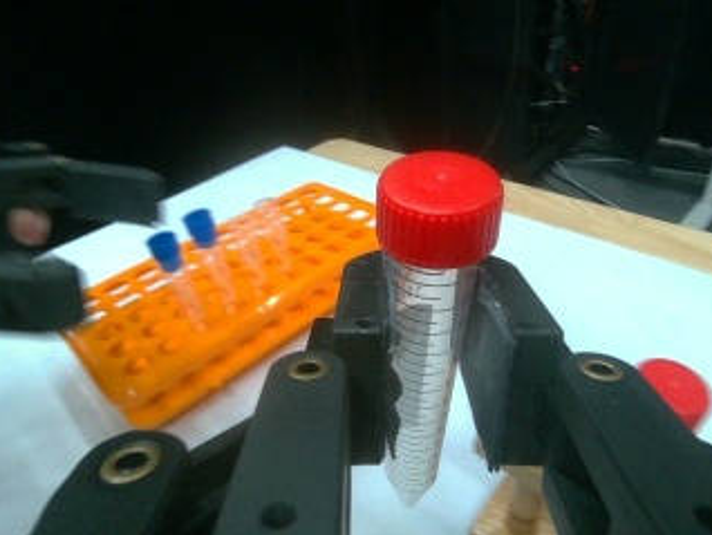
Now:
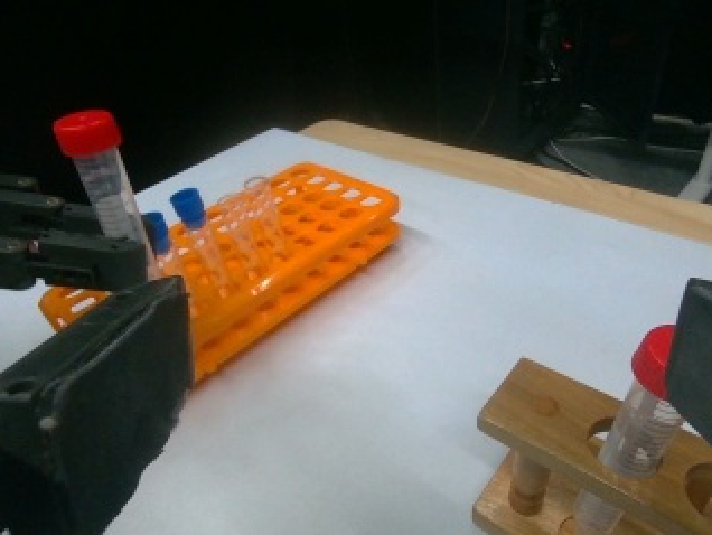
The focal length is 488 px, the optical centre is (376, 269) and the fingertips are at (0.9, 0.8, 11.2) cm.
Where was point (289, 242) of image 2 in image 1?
[297, 261]
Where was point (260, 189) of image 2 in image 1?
[269, 208]
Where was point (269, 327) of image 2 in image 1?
[275, 344]
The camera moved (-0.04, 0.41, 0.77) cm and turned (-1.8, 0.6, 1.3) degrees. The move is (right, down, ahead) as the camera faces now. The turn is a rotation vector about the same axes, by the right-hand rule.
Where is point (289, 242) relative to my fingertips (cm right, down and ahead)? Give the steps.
Match in image 1: (297, 261)
Lens distortion: small
Without the rotation = (297, 261) rotated by (1.8, -0.6, -1.3) degrees = (291, 247)
Parallax in y = 247 − 242 = 5 px, too small to triangulate
Depth by eye ≈ 34.7 cm
Right of the camera = (x − centre x) × depth ÷ focal length = (289 − 376) × 34.7 ÷ 488 = -6.2 cm
Down from the camera = (y − centre y) × depth ÷ focal length = (242 − 269) × 34.7 ÷ 488 = -1.9 cm
From the fingertips = (right, down, depth) − fingertips = (-6.2, -1.9, 34.7) − (0.9, 0.8, 11.2) = (-7.1, -2.7, 23.5) cm
Between the fingers? no
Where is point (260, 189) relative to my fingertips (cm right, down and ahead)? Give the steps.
Match in image 1: (269, 208)
Lens distortion: small
Without the rotation = (269, 208) rotated by (1.8, -0.6, -1.3) degrees = (262, 195)
Parallax in y = 195 − 189 = 6 px, too small to triangulate
Depth by eye ≈ 29.9 cm
Right of the camera = (x − centre x) × depth ÷ focal length = (260 − 376) × 29.9 ÷ 488 = -7.1 cm
Down from the camera = (y − centre y) × depth ÷ focal length = (189 − 269) × 29.9 ÷ 488 = -4.9 cm
From the fingertips = (right, down, depth) − fingertips = (-7.1, -4.9, 29.9) − (0.9, 0.8, 11.2) = (-8.0, -5.7, 18.7) cm
Between the fingers? no
